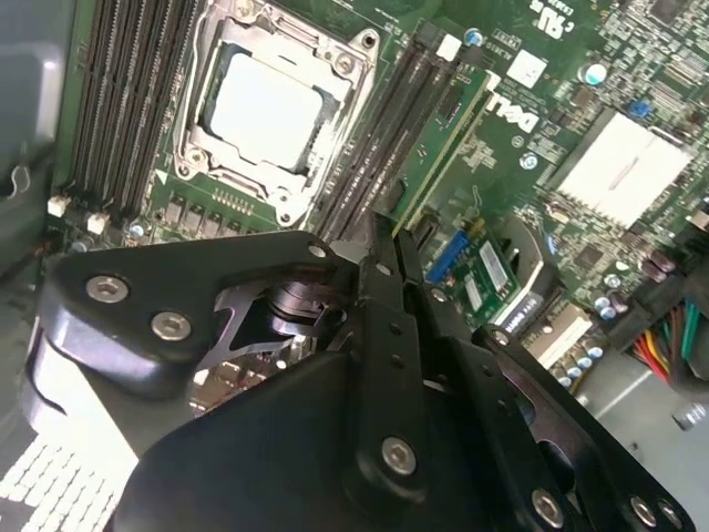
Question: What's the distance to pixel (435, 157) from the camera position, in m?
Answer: About 0.159 m.

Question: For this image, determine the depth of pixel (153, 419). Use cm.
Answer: About 7.0 cm.

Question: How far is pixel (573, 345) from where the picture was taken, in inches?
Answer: About 10.4 in.

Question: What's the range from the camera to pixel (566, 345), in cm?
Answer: About 24.5 cm.

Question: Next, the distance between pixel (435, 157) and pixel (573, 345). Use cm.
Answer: About 17.2 cm.

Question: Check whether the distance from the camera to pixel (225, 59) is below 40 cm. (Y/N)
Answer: Y.

